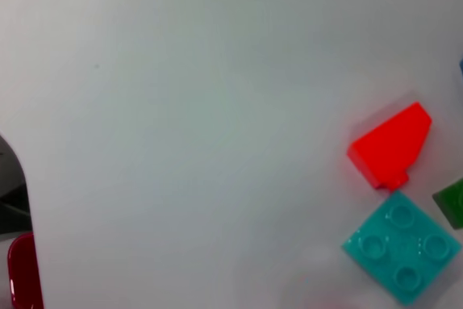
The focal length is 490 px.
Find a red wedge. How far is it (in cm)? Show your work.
Position in the image: (390, 144)
Opposite edges: (362, 173), (429, 130)
Size in the image = sqrt((429 - 362)^2 + (173 - 130)^2) = 80 px
Real size: about 3.0 cm
Depth = focal length * real size / size in the image = 490 * 3.0 / 80 = 18.4 cm
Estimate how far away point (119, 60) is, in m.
0.23
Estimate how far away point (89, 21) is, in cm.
23.9
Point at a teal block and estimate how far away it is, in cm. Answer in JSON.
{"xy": [402, 245], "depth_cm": 18.2}
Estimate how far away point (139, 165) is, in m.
0.21
